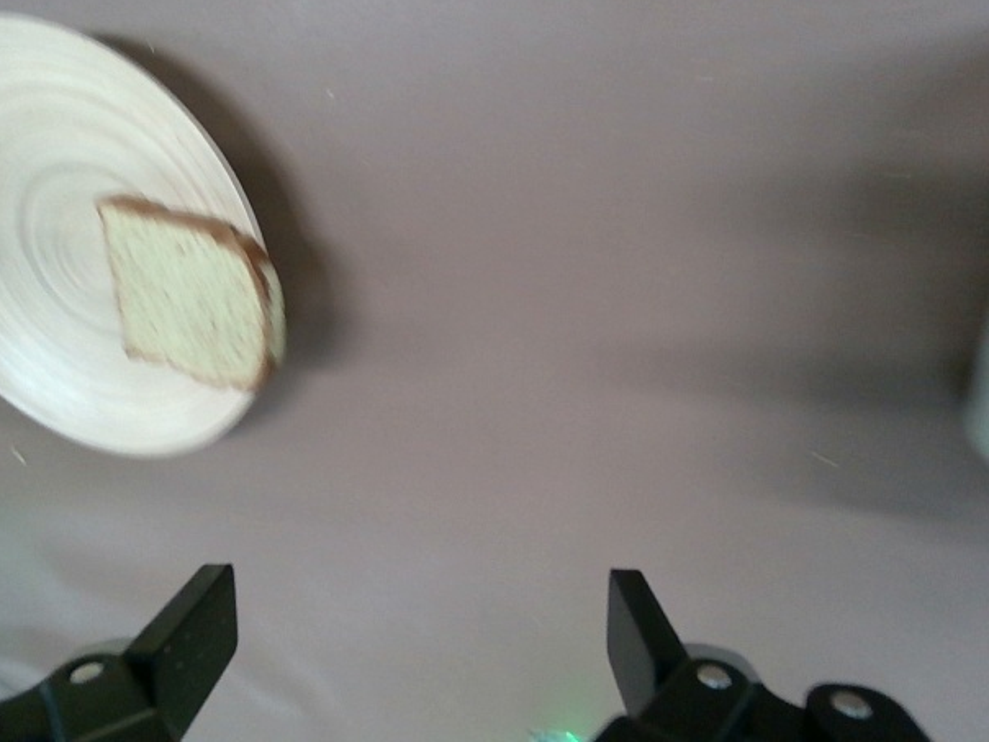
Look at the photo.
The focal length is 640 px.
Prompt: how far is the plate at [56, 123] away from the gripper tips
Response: roughly 41.0cm

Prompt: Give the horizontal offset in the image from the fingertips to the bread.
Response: left by 16.8cm

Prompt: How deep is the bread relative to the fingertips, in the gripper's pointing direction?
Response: roughly 26.9cm

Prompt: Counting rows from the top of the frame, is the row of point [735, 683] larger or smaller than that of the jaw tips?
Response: larger

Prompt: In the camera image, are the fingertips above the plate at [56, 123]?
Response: no

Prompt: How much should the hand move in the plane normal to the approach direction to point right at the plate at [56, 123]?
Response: left by 25.4cm, then up by 17.8cm

